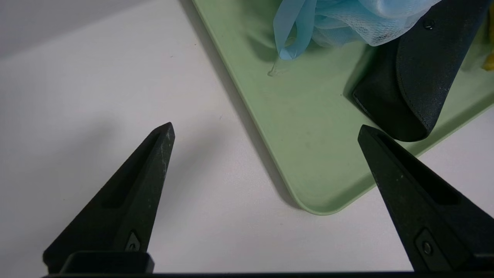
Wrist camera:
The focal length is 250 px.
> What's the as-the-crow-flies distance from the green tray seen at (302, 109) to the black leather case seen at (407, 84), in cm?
About 9.0 centimetres
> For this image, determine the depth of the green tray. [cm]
About 22.0 centimetres
